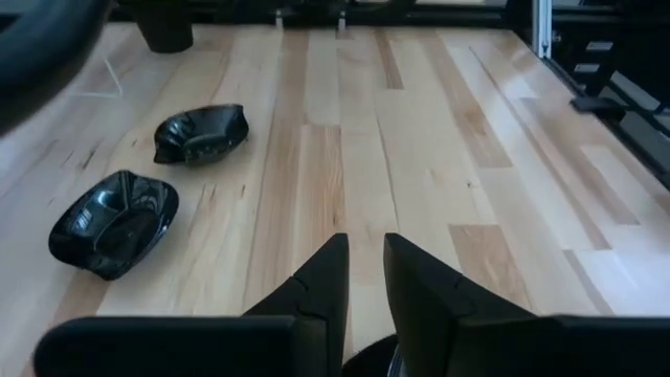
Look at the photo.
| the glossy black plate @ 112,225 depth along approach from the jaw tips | 5.0 inches |
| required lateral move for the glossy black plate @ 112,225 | Left |
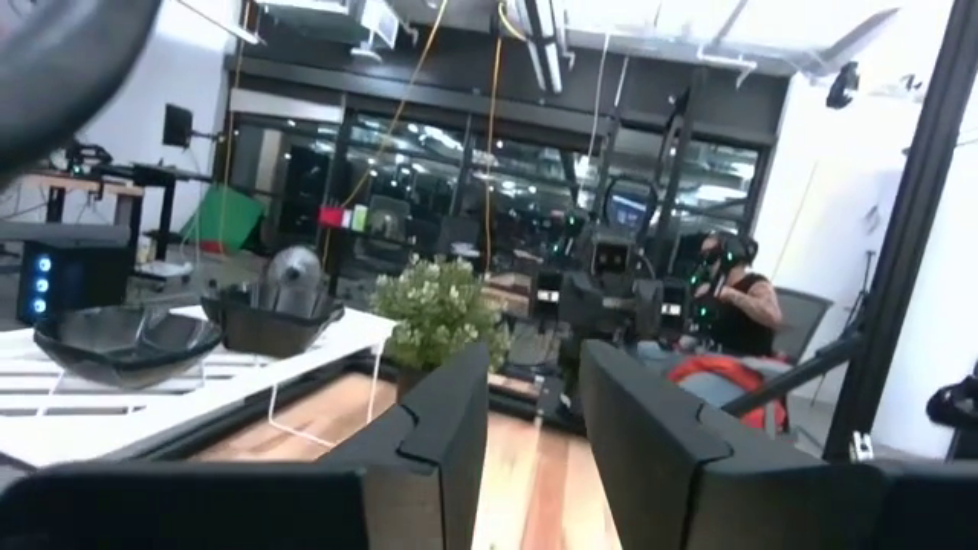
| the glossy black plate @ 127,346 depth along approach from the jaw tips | 6.4 inches |
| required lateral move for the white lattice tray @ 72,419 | Left |
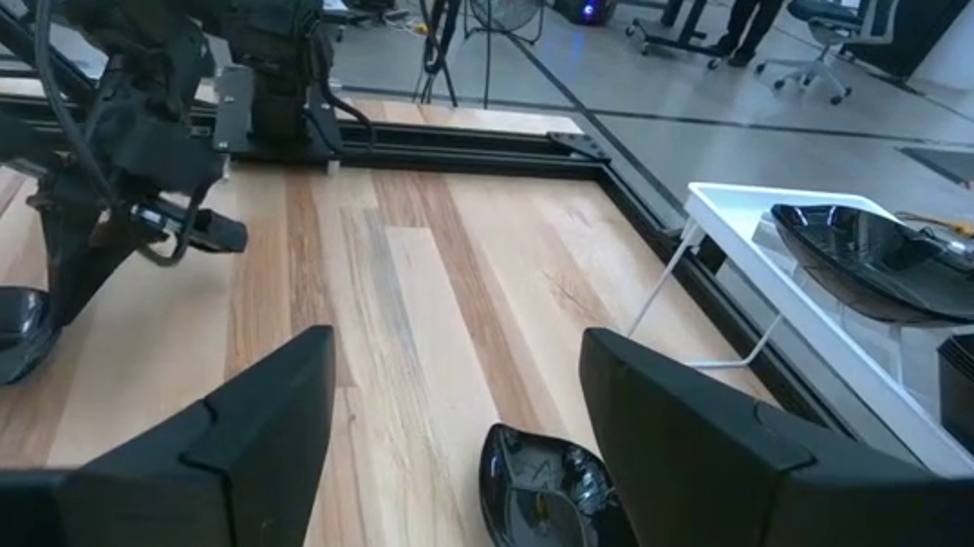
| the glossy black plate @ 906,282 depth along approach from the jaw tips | 6.8 inches |
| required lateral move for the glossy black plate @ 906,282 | Right |
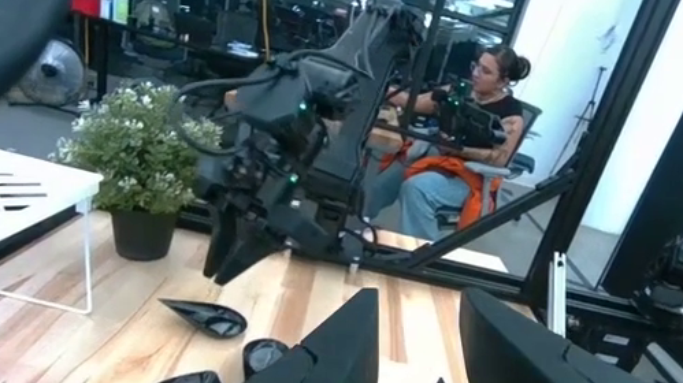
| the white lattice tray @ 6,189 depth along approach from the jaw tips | 9.9 inches |
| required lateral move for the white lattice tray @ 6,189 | Left |
